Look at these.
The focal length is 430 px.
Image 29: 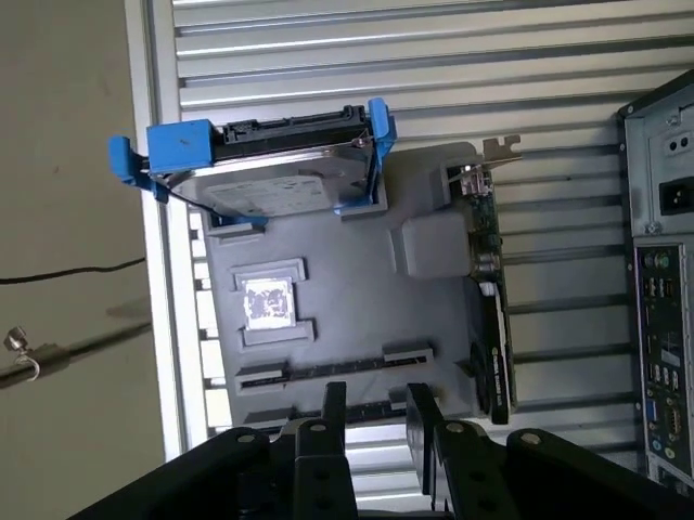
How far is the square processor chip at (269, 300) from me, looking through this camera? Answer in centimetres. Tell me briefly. Roughly 31.9 cm from the viewpoint.
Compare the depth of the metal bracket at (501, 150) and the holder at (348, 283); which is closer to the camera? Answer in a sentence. The metal bracket is closer.
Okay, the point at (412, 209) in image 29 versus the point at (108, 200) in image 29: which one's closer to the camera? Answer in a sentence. The point at (412, 209) in image 29 is nearer the lens.
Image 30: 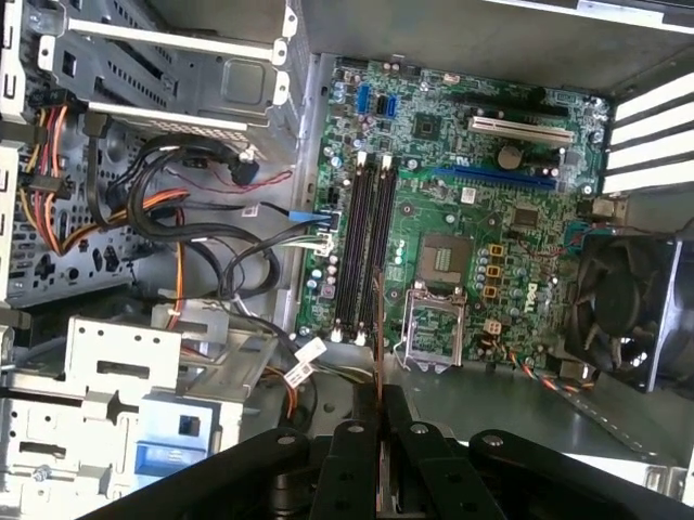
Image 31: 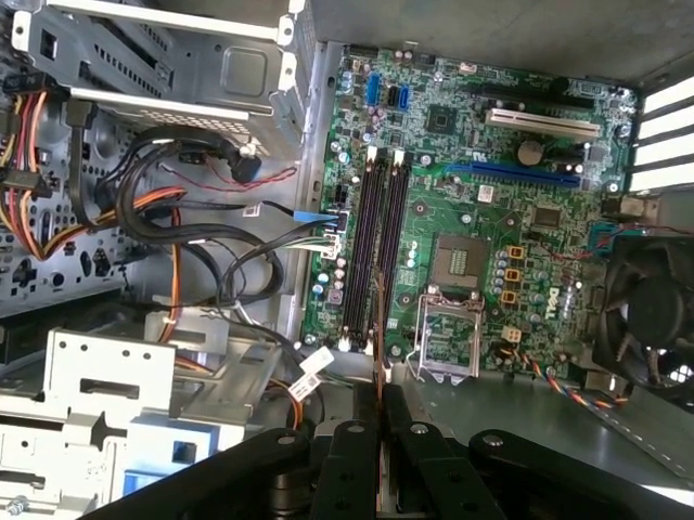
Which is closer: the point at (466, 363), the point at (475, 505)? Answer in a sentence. That would be the point at (475, 505).
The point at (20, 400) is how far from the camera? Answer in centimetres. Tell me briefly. Around 20.4 cm.
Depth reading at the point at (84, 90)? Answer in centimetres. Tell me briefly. 20.7 cm from the camera.
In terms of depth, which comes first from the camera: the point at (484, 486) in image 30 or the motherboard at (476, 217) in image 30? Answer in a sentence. The point at (484, 486) in image 30 sits closer.
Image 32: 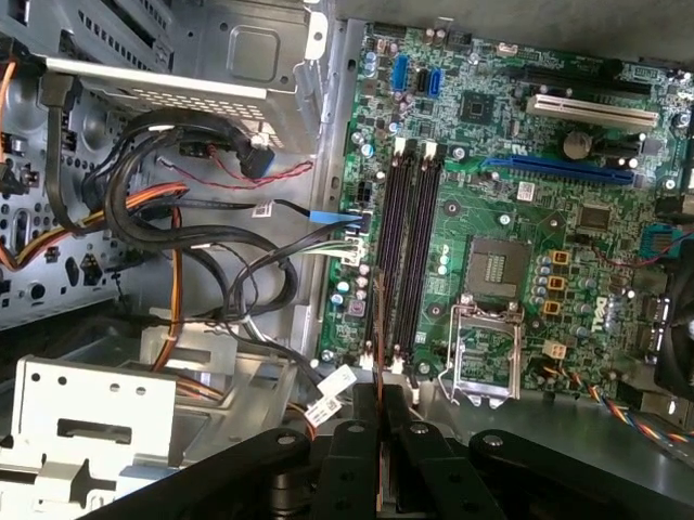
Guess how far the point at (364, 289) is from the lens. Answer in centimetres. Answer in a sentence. I'd estimate 30.6 cm.
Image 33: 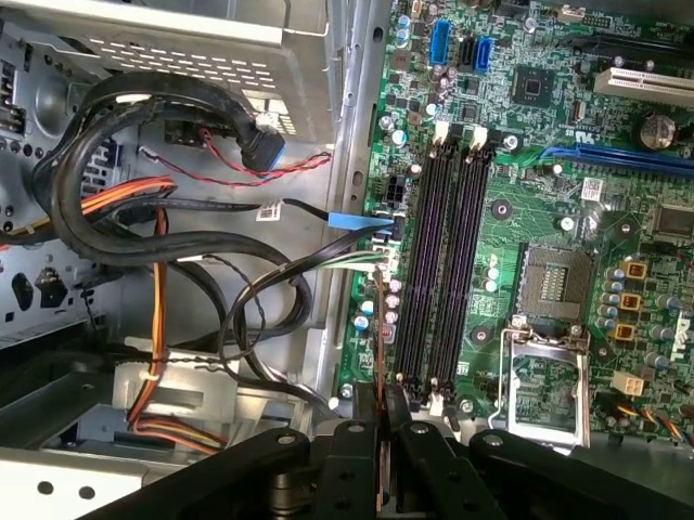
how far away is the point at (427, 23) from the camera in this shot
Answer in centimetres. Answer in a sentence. Its depth is about 23.8 cm.
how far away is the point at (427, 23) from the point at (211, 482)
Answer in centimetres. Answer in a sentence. It comes to 24.6 cm.
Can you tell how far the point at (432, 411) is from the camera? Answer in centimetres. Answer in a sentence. It's 24.3 cm away.
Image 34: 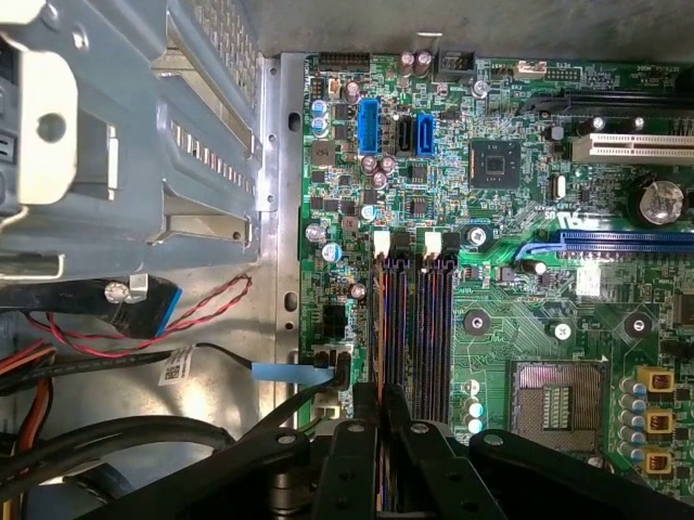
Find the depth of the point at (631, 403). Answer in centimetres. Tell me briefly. 18.9 cm.
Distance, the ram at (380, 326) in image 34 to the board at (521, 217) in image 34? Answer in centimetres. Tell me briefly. Roughly 8.1 cm.
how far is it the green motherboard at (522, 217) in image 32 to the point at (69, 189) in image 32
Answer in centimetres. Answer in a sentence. They're about 29.1 cm apart.
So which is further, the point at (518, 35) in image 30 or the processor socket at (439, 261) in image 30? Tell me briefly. Looks like the processor socket at (439, 261) in image 30.
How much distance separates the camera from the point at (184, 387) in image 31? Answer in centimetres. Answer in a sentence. I'd say 24.0 cm.
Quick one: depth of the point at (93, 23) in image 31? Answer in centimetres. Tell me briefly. 23.3 cm or so.
